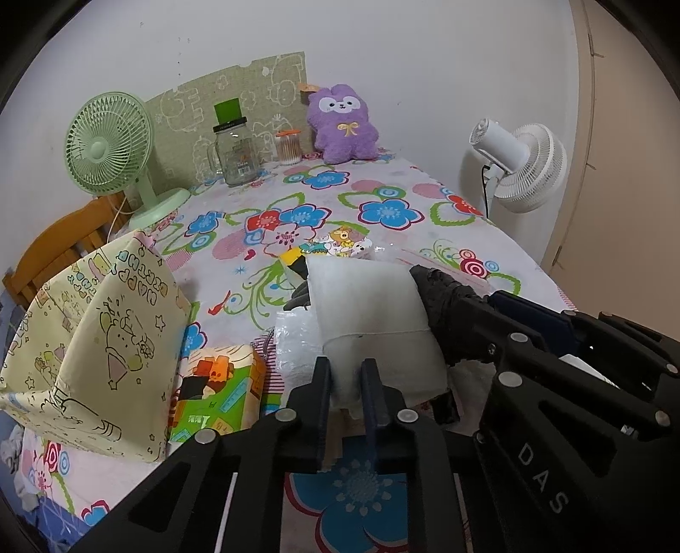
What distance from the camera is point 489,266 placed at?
0.749 ft

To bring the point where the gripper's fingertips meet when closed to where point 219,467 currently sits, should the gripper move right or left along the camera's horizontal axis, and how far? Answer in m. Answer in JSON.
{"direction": "left", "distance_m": 0.035}

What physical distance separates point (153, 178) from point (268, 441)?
29.82 inches

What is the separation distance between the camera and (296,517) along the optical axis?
4.10 inches

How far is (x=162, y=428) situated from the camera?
13.4cm

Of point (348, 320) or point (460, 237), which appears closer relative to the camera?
point (348, 320)

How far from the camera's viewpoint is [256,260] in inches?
10.73

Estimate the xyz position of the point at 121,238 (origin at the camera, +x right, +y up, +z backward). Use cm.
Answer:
(-18.8, 5.1, -15.9)

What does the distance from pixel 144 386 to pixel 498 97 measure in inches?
40.04

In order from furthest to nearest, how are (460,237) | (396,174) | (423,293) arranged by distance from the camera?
(396,174), (460,237), (423,293)

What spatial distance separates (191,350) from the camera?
0.638 ft

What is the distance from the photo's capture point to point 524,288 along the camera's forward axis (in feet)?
0.667

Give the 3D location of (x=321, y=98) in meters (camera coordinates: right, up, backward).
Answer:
(-0.047, 0.444, -0.457)

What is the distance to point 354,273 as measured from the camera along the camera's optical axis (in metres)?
0.143

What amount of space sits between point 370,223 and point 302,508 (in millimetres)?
285

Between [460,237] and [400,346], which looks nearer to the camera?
[400,346]

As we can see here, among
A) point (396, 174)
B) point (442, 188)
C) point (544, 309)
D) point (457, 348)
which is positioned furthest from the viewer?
point (396, 174)

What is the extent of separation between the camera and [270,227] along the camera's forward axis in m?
0.323

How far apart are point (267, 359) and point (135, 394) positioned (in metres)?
0.100

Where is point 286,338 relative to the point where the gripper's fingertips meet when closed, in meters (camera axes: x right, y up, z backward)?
(-0.029, 0.013, -0.004)

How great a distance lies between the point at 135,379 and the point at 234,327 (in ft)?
0.325

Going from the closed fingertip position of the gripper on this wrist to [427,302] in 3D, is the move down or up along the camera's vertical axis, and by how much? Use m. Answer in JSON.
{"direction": "up", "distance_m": 0.032}

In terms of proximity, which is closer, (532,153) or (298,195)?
(298,195)

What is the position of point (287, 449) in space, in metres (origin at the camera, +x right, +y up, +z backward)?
(-0.016, -0.044, -0.065)

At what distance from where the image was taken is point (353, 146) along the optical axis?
474 millimetres

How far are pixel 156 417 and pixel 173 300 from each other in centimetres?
10.3

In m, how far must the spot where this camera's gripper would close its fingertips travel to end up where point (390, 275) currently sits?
0.057
